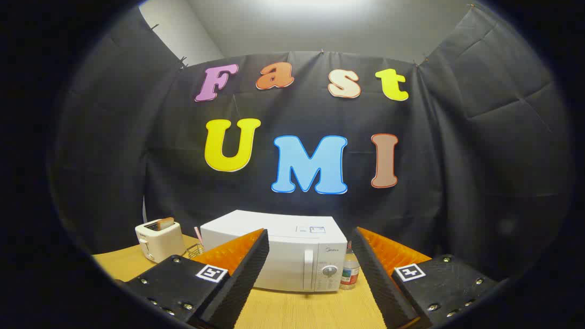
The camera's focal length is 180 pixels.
Is it the case that the closed microwave at (287, 262) is closer to the camera than the surface at (287, 88)? Answer yes or no. Yes
Distance of the surface at (457, 109) from the lens (centimetres)? Number only. 53.6
I need to know if the surface at (289, 88) is closer than 40 centimetres to the camera. Answer yes or no. No
need distance the closed microwave at (287, 262) to the surface at (299, 66)
Give it in centimetres. Number only. 108.4
What's the camera's distance to the surface at (286, 226) (centimetres)? Number only. 49.3
Does the camera see the surface at (299, 66) from a shorter distance than the surface at (344, 224)? Answer yes or no. No
How far off is the surface at (344, 224) from the surface at (287, 88) (centimetres)? Number only. 85.5
Please give distance of the surface at (289, 88) from the surface at (320, 136). Give it in centimetres. Number only. 36.6
